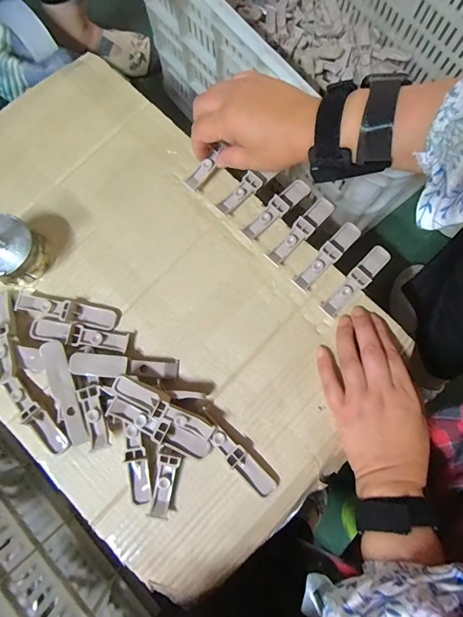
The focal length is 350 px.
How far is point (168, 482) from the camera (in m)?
0.31
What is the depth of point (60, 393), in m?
0.32
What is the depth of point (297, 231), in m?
0.36
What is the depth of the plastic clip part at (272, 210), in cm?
37.1
